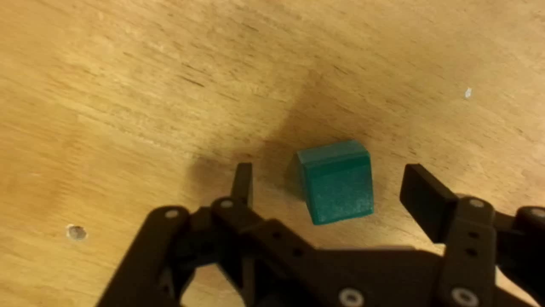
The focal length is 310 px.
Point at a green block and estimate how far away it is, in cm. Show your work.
Pixel: (340, 187)
Edge pixels: (330, 144), (345, 219)
Size in the image = √((345 - 330)² + (219 - 144)²) = 76 px
Real size ≈ 4.0 cm
Distance = focal length · real size / size in the image = 310 · 4.0 / 76 = 16.3 cm
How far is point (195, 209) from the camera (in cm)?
17.9
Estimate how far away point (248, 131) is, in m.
0.165
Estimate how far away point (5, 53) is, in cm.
14.5
